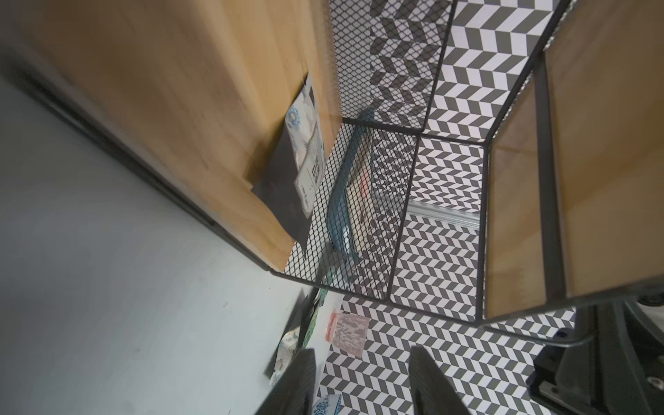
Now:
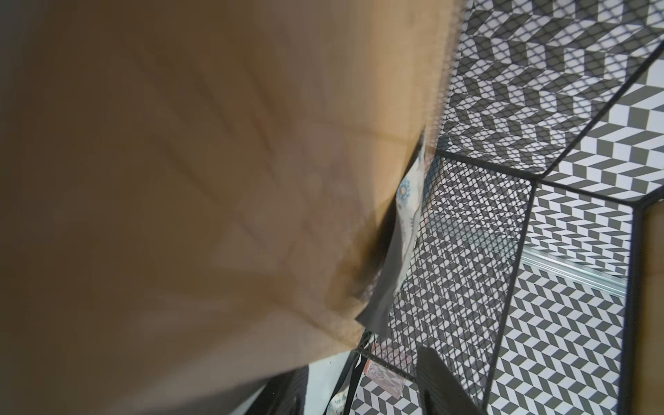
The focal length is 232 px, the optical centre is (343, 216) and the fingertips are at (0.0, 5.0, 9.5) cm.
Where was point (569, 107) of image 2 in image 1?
[414, 70]
